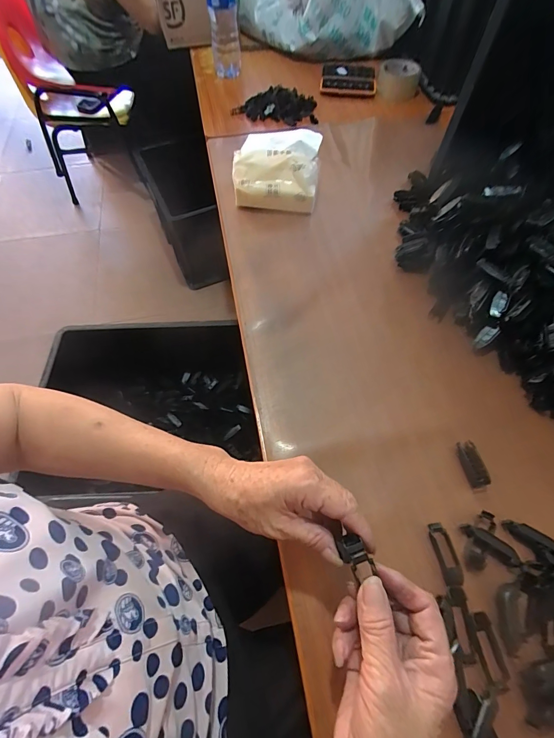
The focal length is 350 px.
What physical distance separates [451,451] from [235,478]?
265 mm

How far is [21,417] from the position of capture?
0.31 m

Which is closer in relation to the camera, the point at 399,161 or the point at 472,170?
the point at 472,170

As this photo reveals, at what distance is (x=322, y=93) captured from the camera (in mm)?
841

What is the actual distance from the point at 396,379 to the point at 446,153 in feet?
1.40

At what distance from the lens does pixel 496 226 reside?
50.9 cm

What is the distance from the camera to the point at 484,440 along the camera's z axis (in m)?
0.41

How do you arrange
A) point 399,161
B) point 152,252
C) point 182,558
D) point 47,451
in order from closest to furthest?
point 47,451
point 182,558
point 399,161
point 152,252

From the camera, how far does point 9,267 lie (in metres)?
1.45

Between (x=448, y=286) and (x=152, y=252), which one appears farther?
(x=152, y=252)

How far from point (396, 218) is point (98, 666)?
68.0 centimetres

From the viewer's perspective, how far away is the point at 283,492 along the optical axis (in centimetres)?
26.6

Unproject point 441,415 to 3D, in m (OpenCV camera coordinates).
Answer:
(0.203, 0.057, 0.427)

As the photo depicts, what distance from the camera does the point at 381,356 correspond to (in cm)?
46.6

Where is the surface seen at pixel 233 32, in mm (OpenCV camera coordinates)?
(-102, -797, 821)

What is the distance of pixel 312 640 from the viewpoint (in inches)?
12.35

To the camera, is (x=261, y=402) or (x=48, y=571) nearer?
(x=48, y=571)

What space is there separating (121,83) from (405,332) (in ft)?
4.98

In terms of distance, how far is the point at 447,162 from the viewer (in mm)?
590

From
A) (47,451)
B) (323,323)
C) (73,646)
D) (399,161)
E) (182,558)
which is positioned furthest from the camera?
(399,161)

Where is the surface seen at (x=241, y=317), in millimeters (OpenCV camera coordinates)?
(-51, -73, 492)

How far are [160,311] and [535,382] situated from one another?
123.6cm

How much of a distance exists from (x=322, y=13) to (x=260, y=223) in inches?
27.93
